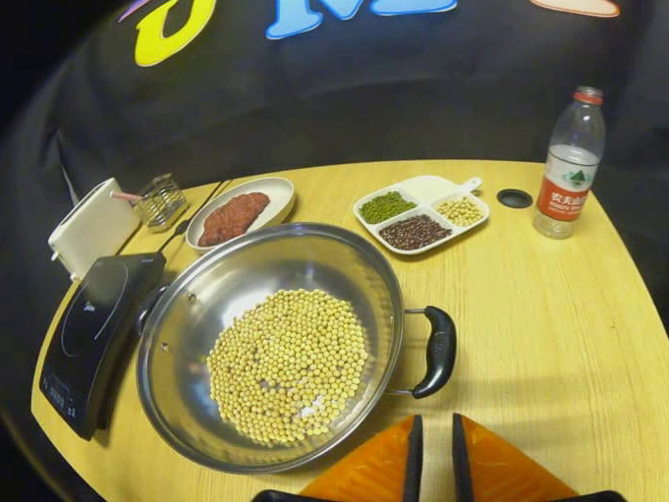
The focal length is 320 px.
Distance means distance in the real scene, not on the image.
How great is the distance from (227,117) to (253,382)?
64.6 cm

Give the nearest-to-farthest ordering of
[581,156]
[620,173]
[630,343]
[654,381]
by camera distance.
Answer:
[654,381], [630,343], [581,156], [620,173]

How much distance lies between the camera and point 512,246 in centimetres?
33.8

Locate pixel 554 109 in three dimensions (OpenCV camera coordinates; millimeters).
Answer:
(374, -326, 431)

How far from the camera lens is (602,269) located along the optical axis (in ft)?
0.87

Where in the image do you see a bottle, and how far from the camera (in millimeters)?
(570, 163), 253 millimeters

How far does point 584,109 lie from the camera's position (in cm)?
21.3

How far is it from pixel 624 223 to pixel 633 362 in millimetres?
510

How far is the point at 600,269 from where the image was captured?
26.5cm

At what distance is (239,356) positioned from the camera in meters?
0.30

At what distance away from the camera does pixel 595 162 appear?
23.8 centimetres

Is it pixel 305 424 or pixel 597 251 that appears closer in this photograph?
pixel 305 424

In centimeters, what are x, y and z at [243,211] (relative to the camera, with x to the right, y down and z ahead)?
(-16.6, -8.0, 54.4)

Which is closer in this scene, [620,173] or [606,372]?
[606,372]

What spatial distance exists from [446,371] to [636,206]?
64.7 centimetres

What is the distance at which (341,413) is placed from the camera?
232 mm

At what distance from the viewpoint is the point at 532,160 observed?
51.8cm

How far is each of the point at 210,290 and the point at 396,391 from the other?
0.813 feet

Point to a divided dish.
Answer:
(420,215)
